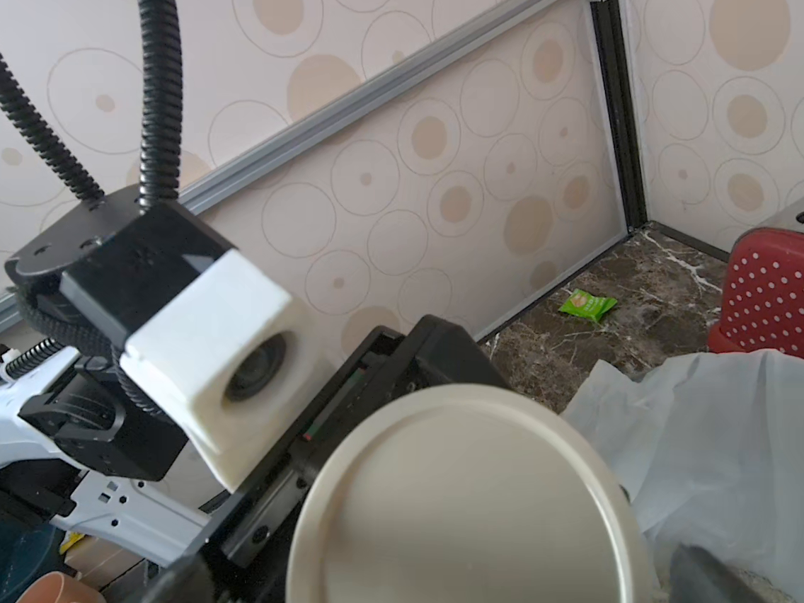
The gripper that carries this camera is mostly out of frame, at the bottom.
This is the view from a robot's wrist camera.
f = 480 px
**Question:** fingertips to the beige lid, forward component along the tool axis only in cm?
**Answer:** 1

